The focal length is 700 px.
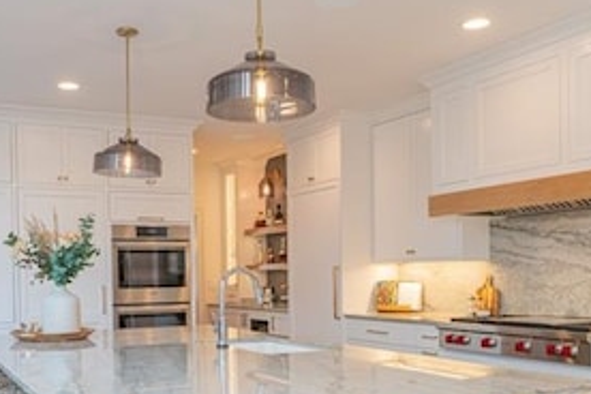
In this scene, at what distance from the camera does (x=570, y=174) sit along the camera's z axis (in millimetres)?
3867

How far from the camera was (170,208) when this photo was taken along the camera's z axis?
18.9 ft

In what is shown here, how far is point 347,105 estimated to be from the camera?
215 inches

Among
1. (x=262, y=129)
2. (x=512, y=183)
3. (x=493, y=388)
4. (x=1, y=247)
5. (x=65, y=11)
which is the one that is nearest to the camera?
(x=493, y=388)

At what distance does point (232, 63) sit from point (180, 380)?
2558 millimetres

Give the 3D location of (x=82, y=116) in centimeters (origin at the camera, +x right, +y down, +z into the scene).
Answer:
(-166, -61, 541)

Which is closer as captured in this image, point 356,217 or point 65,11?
point 65,11

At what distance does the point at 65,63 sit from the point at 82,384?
2.64 meters

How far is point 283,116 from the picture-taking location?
279 centimetres

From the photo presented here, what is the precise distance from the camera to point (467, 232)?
4857 mm

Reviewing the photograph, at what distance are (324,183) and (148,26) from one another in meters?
2.43

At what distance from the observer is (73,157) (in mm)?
5391

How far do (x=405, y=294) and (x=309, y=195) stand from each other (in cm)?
115

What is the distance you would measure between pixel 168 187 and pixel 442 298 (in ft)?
7.72

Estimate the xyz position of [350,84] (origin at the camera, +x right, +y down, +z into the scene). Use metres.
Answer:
(0.35, -0.73, 4.87)

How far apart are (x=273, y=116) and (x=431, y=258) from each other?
261cm

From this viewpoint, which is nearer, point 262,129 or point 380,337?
point 380,337

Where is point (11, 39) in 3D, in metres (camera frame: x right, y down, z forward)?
(-1.53, -0.84, 3.79)

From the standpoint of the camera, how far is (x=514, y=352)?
12.9 ft

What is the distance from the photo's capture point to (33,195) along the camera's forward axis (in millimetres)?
5198

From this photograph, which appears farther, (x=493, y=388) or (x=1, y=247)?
(x=1, y=247)

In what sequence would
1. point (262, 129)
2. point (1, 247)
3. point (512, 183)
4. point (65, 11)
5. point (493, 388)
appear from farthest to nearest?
point (262, 129) > point (1, 247) > point (512, 183) > point (65, 11) > point (493, 388)

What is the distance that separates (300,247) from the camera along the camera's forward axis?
19.7 feet
